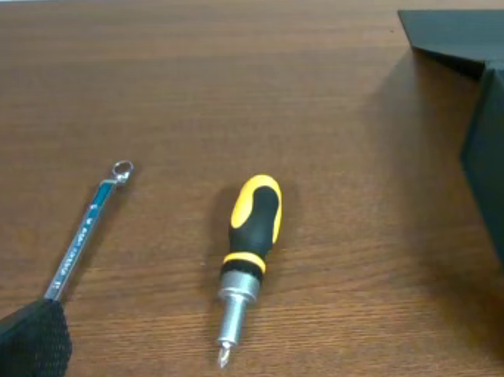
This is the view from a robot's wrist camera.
The lateral shift required before the jaws line up with the yellow-and-black plastic tool handle near 257,211 is 0.022 metres left.
